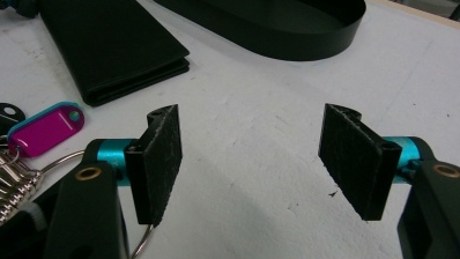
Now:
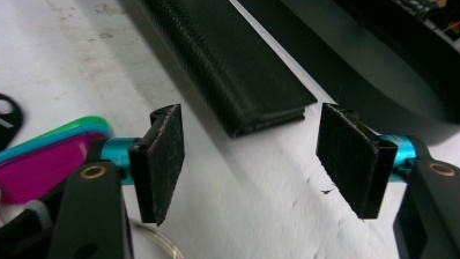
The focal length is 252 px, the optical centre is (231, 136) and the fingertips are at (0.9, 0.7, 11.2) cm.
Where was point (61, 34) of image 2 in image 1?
[37, 65]
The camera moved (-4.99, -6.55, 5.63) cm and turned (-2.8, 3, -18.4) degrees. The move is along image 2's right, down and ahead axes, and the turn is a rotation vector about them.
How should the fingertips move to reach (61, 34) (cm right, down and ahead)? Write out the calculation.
In image 1: (37, 65)
Lens distortion: small
With the camera's turn undone = (37, 65) rotated by (2.8, -3, 18.4) degrees = (48, -15)
Parallax in y = -15 − 34 = -49 px
Pixels from centre = -15 − 136 = -151 px
Depth = (focal length × move down − pixels from centre × move ahead) / parallax = (252 × (-6.55) − (-151) × 5.63) / (-49) = (-1650.6 − (-850.13)) / (-49) = -800.47 / (-49) = 16.3 cm
Right of the camera = (x − centre x) × depth / focal length = (61 − 231) × 16.3 / 252 = -11.0 cm
Down from the camera = (y − centre y) × depth / focal length = (34 − 136) × 16.3 / 252 = -6.6 cm
From the fingertips = (right, down, depth) − fingertips = (-11.0, -6.6, 16.3) − (0.9, 0.7, 11.2) = (-11.9, -7.3, 5.1) cm
Between the fingers? no
